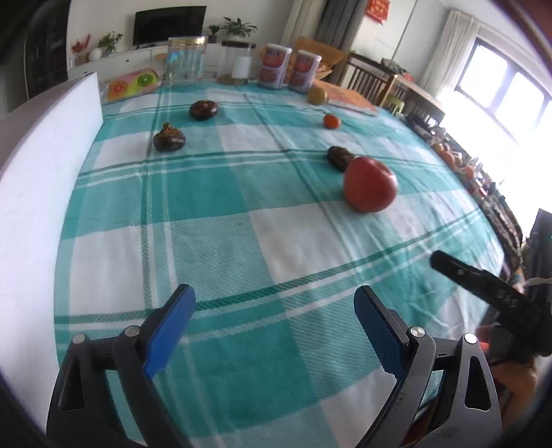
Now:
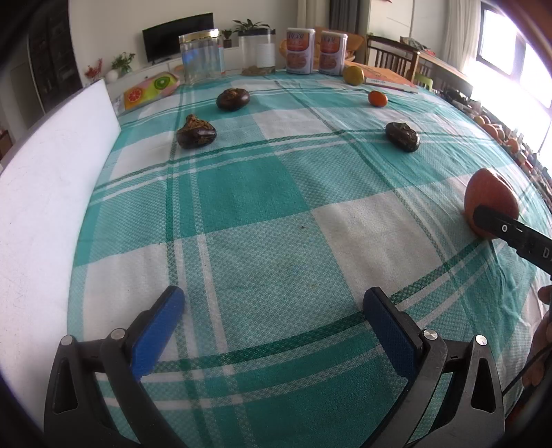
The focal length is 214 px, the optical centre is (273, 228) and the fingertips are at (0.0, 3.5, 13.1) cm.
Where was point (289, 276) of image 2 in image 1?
[226, 256]
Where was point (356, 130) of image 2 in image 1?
[301, 150]
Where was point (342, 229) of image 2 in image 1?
[269, 227]
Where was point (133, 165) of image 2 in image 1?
[114, 159]
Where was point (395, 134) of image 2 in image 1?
[334, 156]
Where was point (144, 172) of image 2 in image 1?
[123, 166]
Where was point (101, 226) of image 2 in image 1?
[87, 208]
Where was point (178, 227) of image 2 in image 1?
[151, 214]
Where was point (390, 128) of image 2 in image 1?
[331, 150]
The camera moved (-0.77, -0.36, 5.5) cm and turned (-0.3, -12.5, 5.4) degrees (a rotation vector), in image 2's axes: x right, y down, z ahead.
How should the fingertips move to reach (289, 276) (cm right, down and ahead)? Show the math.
In image 1: (226, 256)
Lens distortion: small
With the camera's turn undone = (226, 256) rotated by (0.3, 12.5, -5.4) degrees = (276, 256)
Shift in y = 256 − 276 = -20 px
Pixels from centre = 256 − 228 = 28 px
Depth = (focal length × move down − pixels from centre × move ahead) / shift = (214 × (-0.36) − 28 × 5.5) / (-20) = (-77.04 − 154) / (-20) = -231.04 / (-20) = 11.6 cm
Right of the camera = (x − centre x) × depth / focal length = (289 − 273) × 11.6 / 214 = 0.9 cm
Down from the camera = (y − centre y) × depth / focal length = (276 − 228) × 11.6 / 214 = 2.6 cm
Offset = (right, down, depth) − fingertips = (0.9, 2.6, 11.6) − (0.0, 3.5, 13.1) = (0.9, -0.9, -1.5) cm
If I closed now, would that point be between the fingertips? maybe
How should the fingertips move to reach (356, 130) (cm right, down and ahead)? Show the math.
In image 1: (301, 150)
Lens distortion: too large to triangulate
Depth by eye ≈ 22.3 cm
Right of the camera ≈ 9.9 cm
Down from the camera ≈ -11.7 cm
Offset = (right, down, depth) − fingertips = (9.9, -11.7, 22.3) − (0.0, 3.5, 13.1) = (9.9, -15.2, 9.2) cm
If I closed now, would that point be between the fingertips? no
